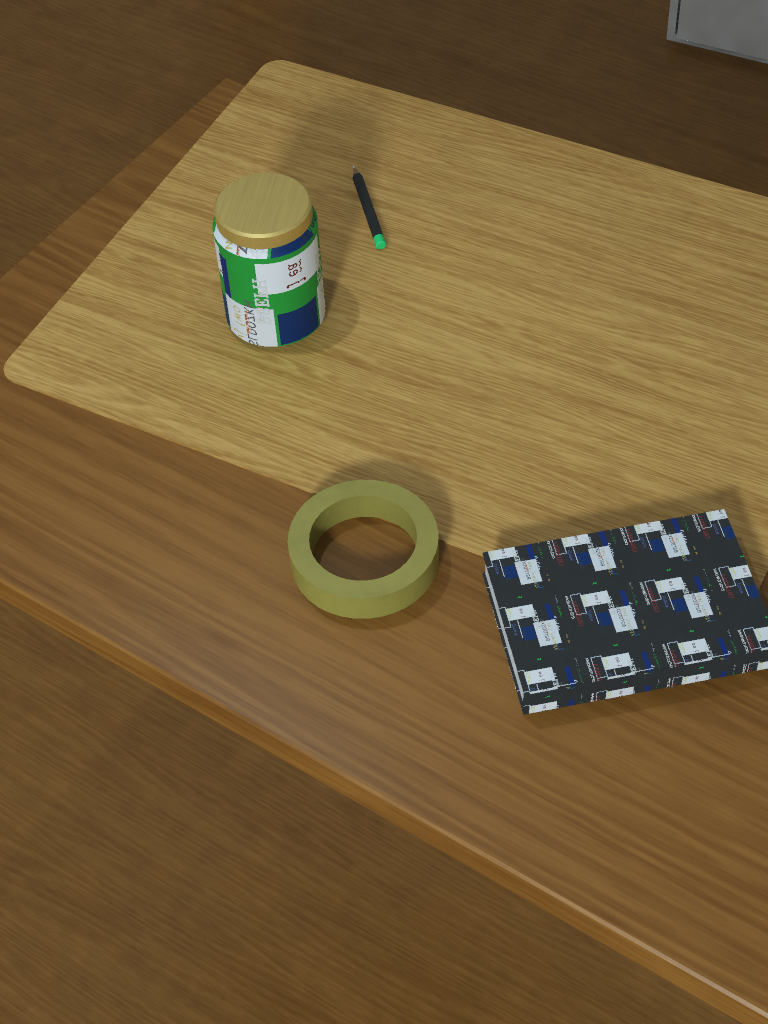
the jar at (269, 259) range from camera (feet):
4.3
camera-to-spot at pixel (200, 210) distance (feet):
4.9
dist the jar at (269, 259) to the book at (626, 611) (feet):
1.2
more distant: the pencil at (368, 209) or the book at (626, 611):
pencil
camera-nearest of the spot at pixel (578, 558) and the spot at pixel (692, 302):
spot at pixel (578, 558)
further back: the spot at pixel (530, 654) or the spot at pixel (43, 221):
spot at pixel (43, 221)
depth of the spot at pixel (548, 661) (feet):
3.8
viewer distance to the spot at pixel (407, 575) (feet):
3.9
